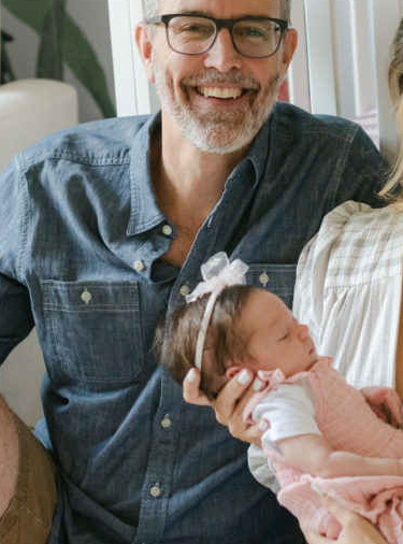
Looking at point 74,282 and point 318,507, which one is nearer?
point 318,507

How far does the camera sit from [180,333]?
133 cm

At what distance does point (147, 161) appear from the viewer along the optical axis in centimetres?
162

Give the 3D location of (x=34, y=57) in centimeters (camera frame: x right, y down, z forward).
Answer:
(-42, -55, 314)

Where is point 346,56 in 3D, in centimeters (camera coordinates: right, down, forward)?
(33, -49, 279)

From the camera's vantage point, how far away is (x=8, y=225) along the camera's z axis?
5.47 feet

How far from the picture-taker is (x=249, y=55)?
5.08 ft

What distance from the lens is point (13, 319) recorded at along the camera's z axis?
1.70 metres

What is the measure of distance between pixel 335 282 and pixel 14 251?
45cm

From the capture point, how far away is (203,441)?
1.60 m

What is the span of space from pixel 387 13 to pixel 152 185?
38cm

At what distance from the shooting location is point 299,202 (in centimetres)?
158

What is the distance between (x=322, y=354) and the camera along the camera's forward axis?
4.71 ft

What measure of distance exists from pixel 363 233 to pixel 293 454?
1.10ft

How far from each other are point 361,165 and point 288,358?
1.41ft

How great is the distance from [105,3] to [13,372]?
1.21m

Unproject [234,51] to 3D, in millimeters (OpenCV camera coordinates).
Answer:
(42, -278, 1535)

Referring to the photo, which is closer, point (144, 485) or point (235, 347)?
point (235, 347)

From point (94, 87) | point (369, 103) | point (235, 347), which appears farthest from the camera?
point (94, 87)

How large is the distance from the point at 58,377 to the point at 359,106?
1057 millimetres

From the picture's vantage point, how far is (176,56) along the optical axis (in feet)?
5.10

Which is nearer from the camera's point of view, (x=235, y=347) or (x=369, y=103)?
(x=235, y=347)

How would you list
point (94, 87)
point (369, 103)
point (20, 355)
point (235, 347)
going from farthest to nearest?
1. point (94, 87)
2. point (369, 103)
3. point (20, 355)
4. point (235, 347)
